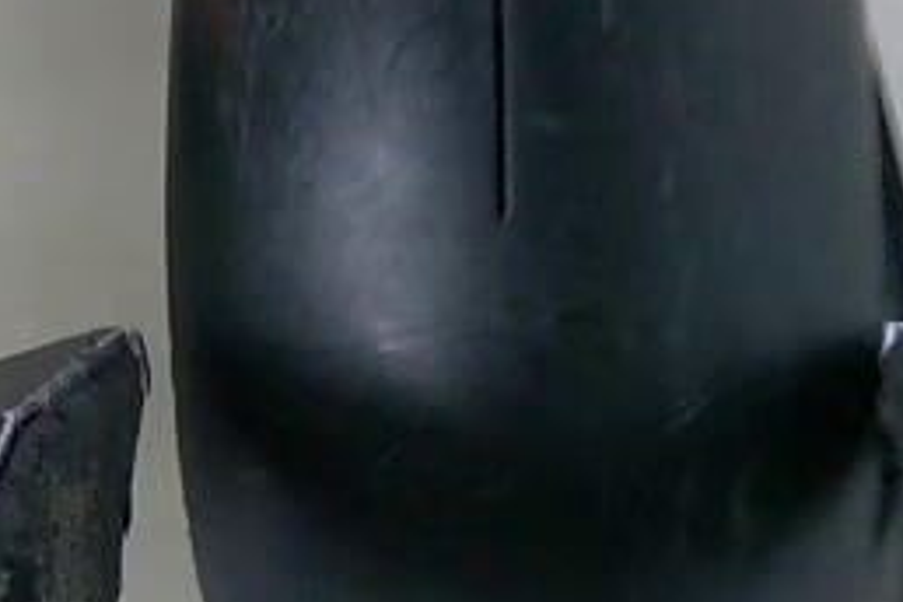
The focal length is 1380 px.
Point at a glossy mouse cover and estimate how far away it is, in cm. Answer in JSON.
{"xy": [530, 295], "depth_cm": 9.8}
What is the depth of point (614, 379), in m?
0.097
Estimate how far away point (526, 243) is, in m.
0.099
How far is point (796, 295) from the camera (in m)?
0.103
